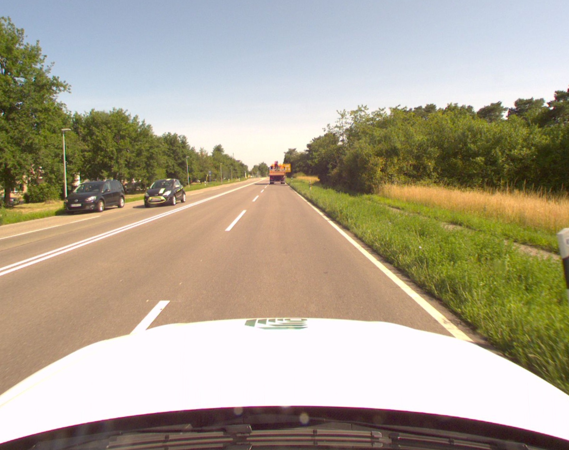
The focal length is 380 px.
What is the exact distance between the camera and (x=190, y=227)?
1142 cm

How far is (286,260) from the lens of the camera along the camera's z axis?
697 centimetres

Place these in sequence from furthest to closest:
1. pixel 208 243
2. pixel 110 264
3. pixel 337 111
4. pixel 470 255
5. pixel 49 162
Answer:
1. pixel 337 111
2. pixel 49 162
3. pixel 208 243
4. pixel 110 264
5. pixel 470 255

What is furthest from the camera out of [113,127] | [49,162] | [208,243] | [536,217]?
[113,127]

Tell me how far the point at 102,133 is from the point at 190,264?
45605 millimetres

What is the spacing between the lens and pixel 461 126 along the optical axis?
25.3m

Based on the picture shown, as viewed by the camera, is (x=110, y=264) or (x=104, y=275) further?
(x=110, y=264)

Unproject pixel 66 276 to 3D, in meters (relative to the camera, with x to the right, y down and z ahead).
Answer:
(-3.43, 0.78, 6.05)

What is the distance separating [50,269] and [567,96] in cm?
9028

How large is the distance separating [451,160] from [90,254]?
22199 millimetres

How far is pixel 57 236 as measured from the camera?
10.7 metres

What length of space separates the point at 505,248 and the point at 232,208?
467 inches

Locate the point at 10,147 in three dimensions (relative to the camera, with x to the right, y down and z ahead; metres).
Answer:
(-18.22, -5.02, 24.30)

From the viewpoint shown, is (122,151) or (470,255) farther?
(122,151)

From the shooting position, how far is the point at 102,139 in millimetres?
41852

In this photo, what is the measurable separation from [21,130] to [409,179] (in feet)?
85.3

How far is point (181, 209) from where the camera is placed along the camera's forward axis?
1753 cm

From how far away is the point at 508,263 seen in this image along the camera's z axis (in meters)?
4.61

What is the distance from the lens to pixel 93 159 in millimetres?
42310

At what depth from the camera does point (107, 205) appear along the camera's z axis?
65.1ft

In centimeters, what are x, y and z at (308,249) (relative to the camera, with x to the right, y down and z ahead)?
(46, 46, 790)

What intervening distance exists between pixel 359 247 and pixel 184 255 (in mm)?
3521

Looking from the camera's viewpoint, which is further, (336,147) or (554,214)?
(336,147)
